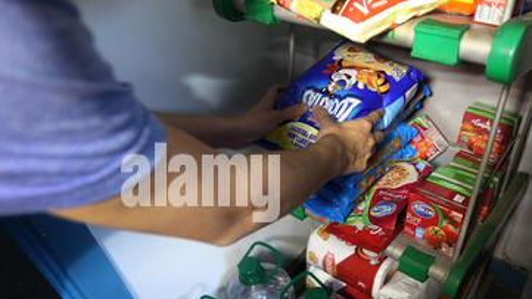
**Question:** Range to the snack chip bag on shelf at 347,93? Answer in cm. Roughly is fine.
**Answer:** 102 cm

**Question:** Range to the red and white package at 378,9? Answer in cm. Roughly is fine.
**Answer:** 87 cm

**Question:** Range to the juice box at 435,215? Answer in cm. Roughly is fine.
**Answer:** 102 cm

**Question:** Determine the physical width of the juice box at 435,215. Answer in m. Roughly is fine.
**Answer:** 0.10 m

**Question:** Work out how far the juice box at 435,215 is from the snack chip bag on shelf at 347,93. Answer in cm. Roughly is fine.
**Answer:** 25 cm

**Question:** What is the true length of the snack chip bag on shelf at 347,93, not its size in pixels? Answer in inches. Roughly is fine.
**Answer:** 11 in

